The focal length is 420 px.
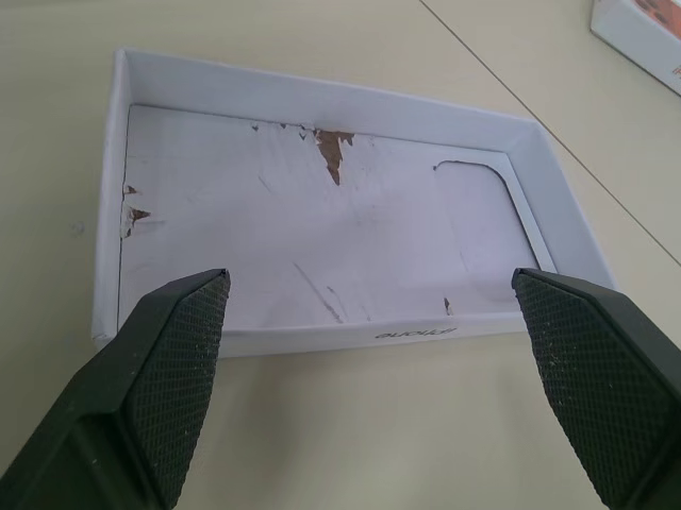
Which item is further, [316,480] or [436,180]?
[436,180]

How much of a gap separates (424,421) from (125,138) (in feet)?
0.471

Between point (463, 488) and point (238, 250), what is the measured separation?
108 millimetres

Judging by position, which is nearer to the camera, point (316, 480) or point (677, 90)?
point (316, 480)

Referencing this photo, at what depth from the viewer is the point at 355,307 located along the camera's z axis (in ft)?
0.500

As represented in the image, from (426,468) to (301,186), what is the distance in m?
0.113

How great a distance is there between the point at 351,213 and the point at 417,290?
0.042 metres

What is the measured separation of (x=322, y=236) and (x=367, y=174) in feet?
0.139

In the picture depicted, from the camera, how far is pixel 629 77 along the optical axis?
14.38 inches

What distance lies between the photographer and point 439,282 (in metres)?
0.175

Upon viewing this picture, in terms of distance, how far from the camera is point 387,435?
0.442 feet

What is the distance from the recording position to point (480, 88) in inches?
10.73

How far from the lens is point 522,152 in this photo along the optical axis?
221mm

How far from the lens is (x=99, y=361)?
0.062 m

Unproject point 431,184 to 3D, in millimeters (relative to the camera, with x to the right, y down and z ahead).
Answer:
(46, -34, 201)

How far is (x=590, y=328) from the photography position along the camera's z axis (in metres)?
0.072

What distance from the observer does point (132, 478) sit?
61 mm

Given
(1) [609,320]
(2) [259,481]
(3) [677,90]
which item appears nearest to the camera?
(1) [609,320]

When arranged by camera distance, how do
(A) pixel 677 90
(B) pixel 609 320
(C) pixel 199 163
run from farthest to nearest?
(A) pixel 677 90, (C) pixel 199 163, (B) pixel 609 320

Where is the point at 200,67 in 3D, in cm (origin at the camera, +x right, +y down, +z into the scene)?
(-4.9, -6.9, 15.3)

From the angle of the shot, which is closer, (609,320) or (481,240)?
(609,320)

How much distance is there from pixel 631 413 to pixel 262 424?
9.3 cm

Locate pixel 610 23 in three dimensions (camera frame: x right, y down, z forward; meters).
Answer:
(0.227, -0.190, 0.341)
